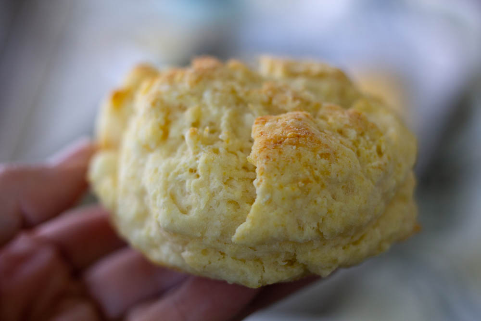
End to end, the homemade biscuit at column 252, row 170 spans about seven centimetres.
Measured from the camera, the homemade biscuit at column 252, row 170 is twelve centimetres away.
